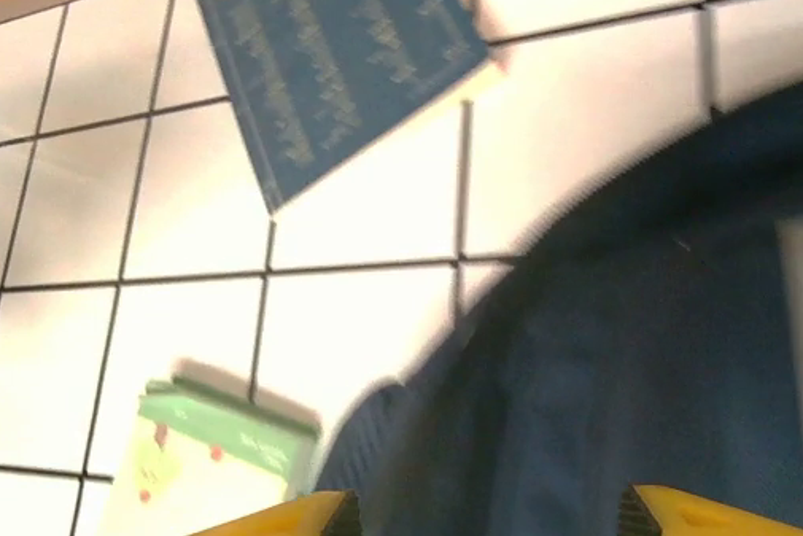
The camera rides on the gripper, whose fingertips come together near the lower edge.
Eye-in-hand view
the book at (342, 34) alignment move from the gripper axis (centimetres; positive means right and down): -6.7, -4.9
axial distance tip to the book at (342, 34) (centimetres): 25.6
